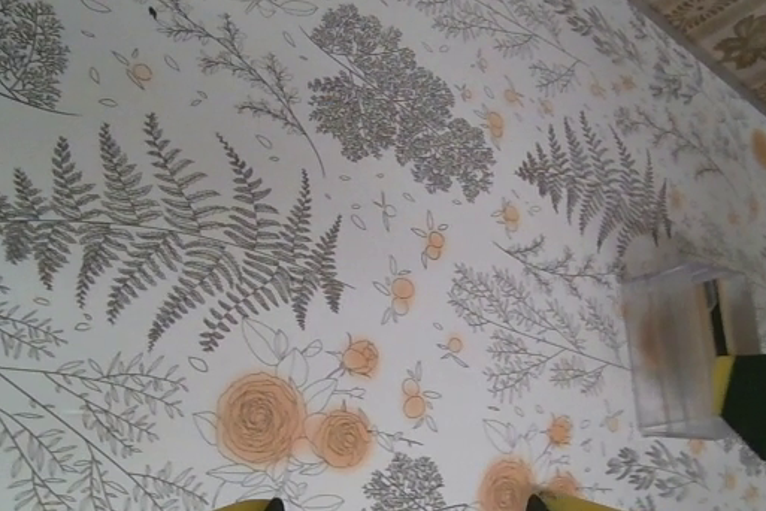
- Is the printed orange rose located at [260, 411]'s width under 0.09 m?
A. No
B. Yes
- B. Yes
